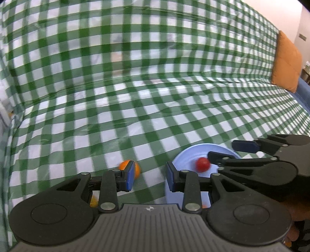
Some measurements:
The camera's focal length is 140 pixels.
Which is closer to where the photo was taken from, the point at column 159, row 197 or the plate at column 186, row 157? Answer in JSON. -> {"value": "point at column 159, row 197"}
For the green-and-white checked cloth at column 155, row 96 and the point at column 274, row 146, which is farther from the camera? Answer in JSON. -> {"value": "green-and-white checked cloth at column 155, row 96"}
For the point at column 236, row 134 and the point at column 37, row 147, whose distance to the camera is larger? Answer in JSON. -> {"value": "point at column 236, row 134"}
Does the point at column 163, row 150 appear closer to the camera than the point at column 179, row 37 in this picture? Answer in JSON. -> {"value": true}
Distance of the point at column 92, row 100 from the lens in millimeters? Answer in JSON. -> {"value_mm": 374}
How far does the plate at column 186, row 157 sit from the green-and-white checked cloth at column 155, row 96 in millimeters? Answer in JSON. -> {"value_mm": 209}
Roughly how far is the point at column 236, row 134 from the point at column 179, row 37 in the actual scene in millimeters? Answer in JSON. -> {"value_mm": 368}
